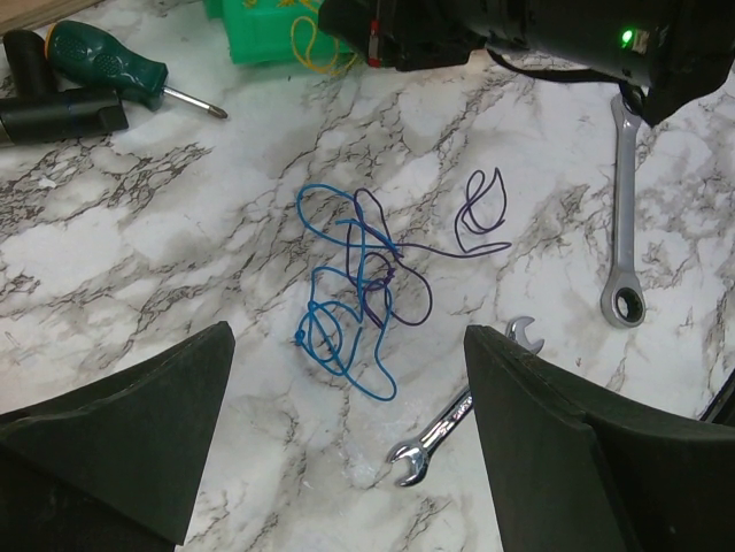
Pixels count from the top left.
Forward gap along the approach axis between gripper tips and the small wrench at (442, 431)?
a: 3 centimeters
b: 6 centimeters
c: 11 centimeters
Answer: a: 3 centimeters
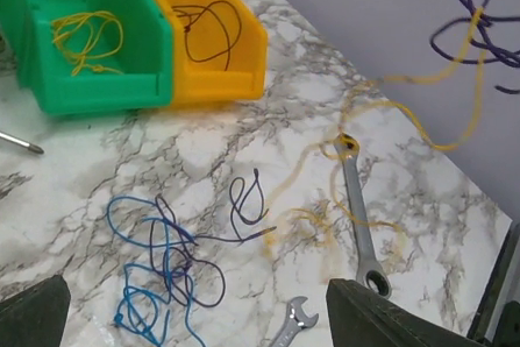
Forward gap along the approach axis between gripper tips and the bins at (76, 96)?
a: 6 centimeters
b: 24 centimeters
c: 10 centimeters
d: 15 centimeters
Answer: b: 24 centimeters
